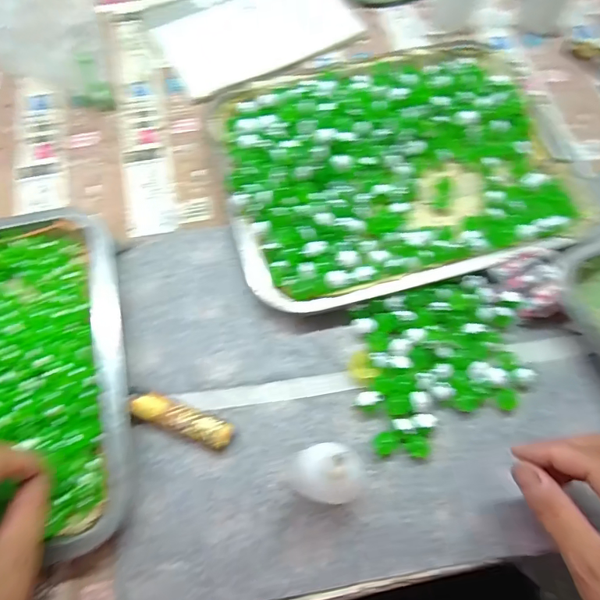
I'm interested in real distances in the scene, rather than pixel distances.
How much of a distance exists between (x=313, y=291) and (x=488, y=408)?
157 millimetres

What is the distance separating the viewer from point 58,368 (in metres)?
0.303

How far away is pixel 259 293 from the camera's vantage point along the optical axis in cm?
34.2

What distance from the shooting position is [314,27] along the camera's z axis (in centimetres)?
48.7

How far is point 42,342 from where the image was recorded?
0.315 metres

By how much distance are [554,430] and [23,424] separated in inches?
14.81

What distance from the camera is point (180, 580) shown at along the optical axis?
277 millimetres

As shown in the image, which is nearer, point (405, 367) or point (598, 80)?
point (405, 367)

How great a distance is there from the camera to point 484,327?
1.138 ft

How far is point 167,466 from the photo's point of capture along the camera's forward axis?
305 mm

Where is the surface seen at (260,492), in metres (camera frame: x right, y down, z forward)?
(-0.028, 0.133, 0.300)

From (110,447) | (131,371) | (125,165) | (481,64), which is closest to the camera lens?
(110,447)

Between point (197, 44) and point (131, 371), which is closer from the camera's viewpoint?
point (131, 371)

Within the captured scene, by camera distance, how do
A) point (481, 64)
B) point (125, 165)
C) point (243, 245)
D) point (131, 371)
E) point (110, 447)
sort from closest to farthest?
point (110, 447)
point (131, 371)
point (243, 245)
point (125, 165)
point (481, 64)

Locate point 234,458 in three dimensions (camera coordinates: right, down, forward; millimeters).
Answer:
(-47, 112, 310)

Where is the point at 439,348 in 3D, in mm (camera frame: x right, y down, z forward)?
(105, 37, 340)

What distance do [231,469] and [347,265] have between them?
0.577 ft

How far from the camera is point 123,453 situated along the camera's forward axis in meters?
0.293

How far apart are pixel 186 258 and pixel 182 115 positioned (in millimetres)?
163

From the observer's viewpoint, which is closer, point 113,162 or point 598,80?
point 113,162

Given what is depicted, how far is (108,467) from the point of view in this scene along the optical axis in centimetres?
28.9

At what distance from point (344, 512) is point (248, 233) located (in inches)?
8.59

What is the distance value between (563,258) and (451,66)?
22.9 cm
